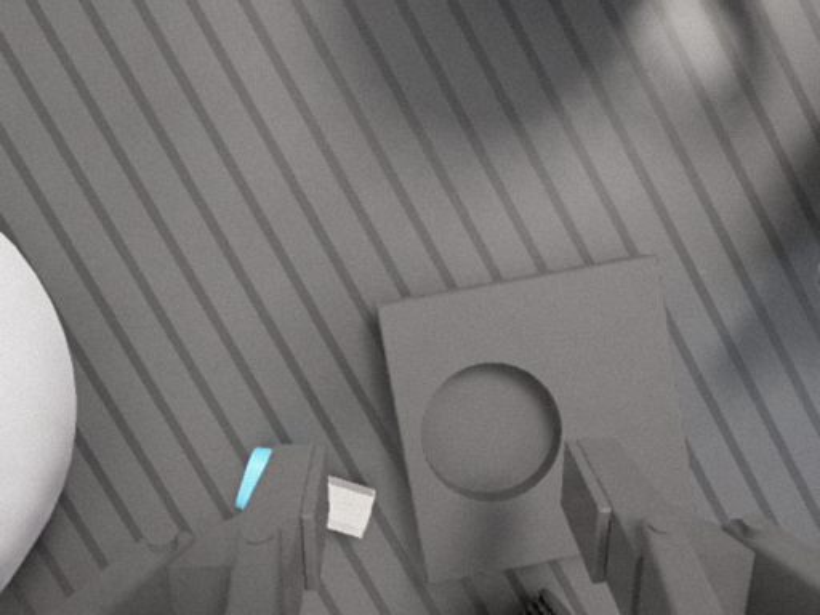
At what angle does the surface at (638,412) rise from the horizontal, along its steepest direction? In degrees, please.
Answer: around 0°
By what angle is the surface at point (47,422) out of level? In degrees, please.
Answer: around 82°
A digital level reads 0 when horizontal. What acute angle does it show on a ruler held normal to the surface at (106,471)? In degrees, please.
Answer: around 90°
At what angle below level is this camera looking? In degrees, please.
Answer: around 85°
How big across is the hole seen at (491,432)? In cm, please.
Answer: around 4 centimeters
